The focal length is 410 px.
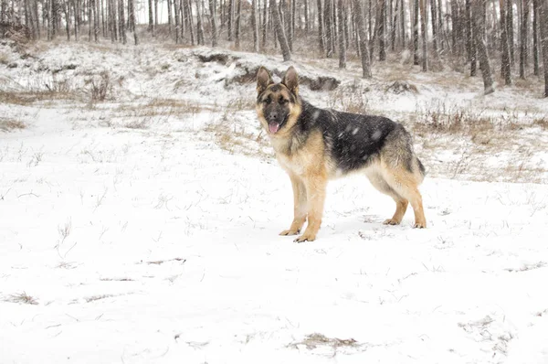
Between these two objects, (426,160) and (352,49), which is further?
(352,49)

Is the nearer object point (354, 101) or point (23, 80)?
point (354, 101)

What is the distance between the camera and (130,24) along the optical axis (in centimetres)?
4941

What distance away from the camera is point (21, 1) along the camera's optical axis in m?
47.0

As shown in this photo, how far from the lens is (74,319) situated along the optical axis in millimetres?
2654

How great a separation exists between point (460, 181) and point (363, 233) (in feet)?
15.3

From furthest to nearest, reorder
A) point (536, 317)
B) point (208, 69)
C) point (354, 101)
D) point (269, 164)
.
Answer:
point (208, 69), point (354, 101), point (269, 164), point (536, 317)

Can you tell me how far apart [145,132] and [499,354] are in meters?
11.4

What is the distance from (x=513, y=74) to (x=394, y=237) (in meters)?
35.9

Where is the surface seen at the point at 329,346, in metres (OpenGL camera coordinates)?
(0.33, -0.99, -2.50)

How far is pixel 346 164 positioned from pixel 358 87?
17.7 m

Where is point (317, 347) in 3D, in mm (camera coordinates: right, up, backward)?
(261, -991, -2486)

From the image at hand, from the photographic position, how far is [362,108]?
17.1 metres

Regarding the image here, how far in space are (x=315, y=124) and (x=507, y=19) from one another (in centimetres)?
3198

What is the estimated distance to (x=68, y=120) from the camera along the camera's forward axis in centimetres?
1487

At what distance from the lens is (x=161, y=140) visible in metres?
11.4

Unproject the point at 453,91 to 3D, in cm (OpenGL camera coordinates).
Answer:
(1057, 530, -2436)

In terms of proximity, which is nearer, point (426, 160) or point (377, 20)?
point (426, 160)

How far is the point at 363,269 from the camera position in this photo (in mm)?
3756

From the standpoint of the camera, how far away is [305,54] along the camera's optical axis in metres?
38.2

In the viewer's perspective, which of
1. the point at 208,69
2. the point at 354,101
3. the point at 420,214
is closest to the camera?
the point at 420,214

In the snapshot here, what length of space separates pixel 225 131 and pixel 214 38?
2291 cm

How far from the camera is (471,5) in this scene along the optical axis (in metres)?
22.8
